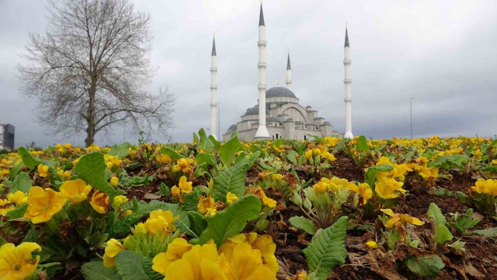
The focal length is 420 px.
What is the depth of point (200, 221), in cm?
45.5
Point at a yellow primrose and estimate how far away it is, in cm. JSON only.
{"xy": [400, 219], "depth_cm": 51.1}
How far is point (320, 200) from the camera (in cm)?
57.8
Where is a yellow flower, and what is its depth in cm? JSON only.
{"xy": [245, 264], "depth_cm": 35.4}
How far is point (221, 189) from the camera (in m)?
0.512
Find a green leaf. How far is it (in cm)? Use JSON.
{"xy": [231, 220], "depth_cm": 39.2}
